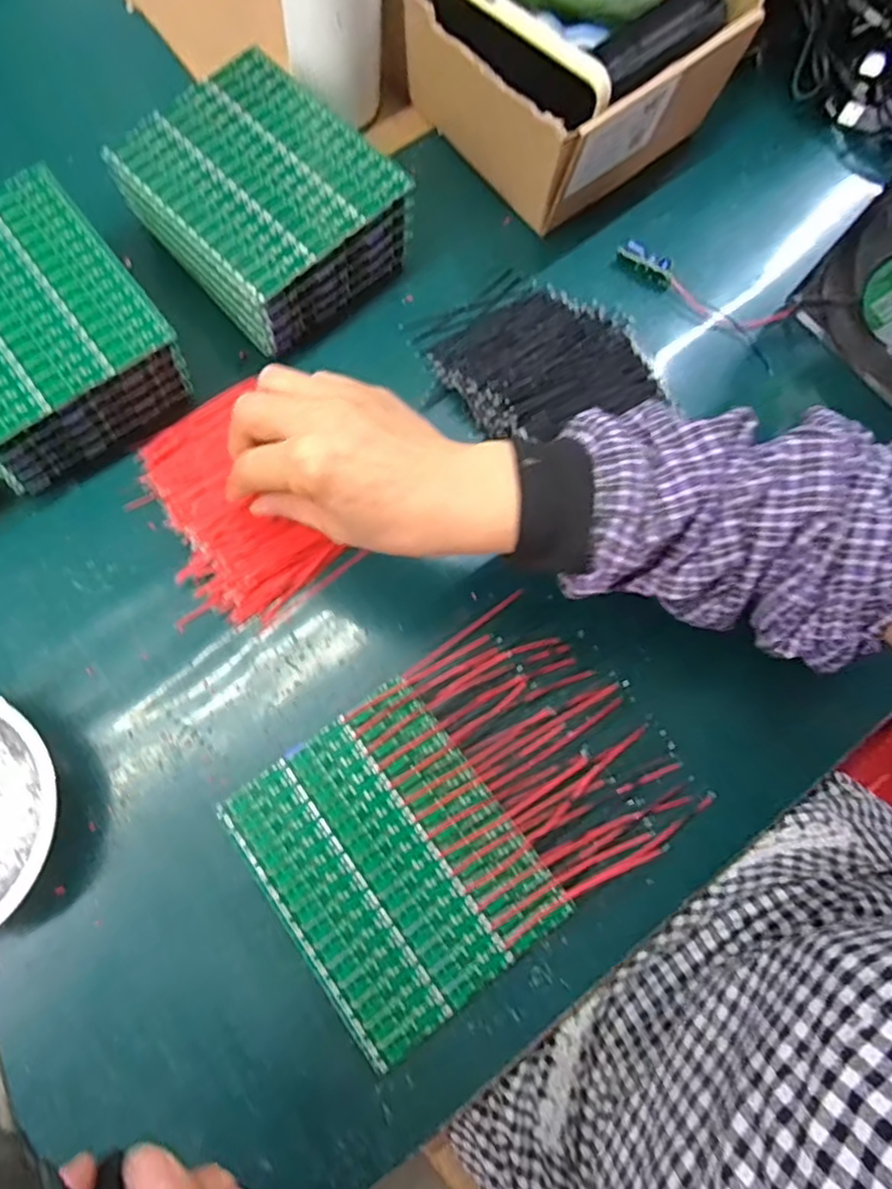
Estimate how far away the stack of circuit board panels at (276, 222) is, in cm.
43.0
